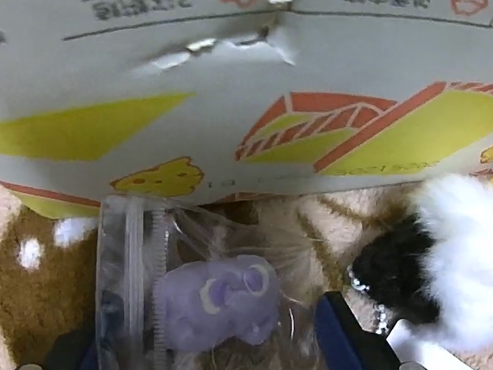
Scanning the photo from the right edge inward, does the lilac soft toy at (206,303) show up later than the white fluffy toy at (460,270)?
Yes

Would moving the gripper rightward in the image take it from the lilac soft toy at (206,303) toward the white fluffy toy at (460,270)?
Yes

